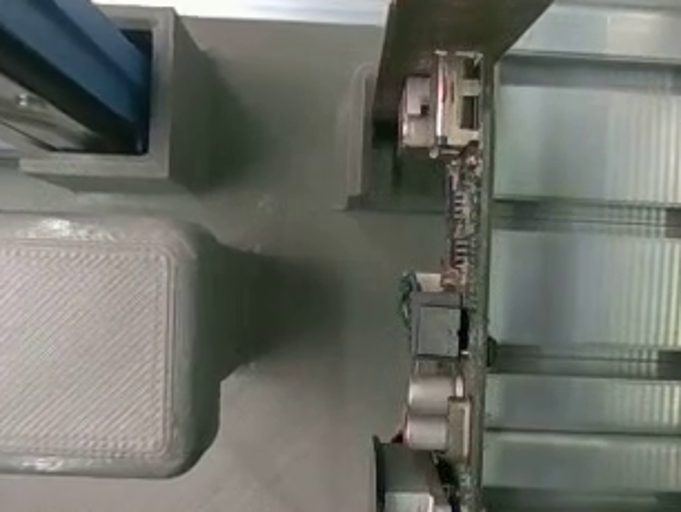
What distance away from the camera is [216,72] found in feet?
0.776

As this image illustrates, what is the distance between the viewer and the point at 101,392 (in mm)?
94

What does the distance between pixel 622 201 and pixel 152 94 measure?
0.423 feet

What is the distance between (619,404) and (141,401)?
17.8 cm

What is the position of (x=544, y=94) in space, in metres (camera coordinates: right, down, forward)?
(0.056, -0.044, 0.242)

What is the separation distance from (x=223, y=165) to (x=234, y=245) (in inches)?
0.85

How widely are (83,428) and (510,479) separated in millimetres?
170

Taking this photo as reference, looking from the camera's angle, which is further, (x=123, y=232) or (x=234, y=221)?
(x=234, y=221)

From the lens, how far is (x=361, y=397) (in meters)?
0.235

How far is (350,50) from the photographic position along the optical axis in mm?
237

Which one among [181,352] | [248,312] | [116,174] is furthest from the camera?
[248,312]

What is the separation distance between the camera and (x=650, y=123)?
0.793ft

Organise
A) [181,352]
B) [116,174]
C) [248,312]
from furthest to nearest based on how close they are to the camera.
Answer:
[248,312], [116,174], [181,352]

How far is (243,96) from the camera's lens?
0.775 feet

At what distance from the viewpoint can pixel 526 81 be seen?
243mm

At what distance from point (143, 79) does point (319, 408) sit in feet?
0.315

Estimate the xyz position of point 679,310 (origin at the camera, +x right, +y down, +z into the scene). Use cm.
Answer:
(9.5, 1.5, 24.0)

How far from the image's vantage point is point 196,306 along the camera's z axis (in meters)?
0.097

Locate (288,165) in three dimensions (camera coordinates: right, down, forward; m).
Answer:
(-0.014, -0.024, 0.236)

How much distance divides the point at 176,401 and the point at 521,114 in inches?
6.74

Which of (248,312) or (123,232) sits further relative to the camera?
(248,312)

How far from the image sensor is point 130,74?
190mm
